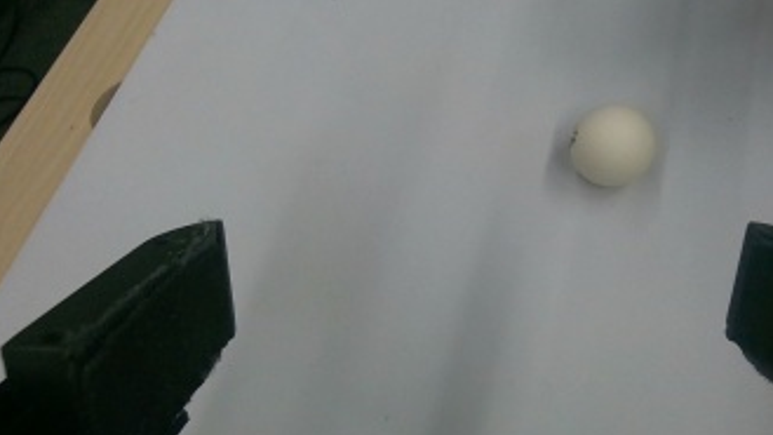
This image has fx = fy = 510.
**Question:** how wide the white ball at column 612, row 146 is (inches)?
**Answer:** Roughly 1.5 inches.

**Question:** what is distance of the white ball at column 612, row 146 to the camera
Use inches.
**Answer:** It's about 9.3 inches away.

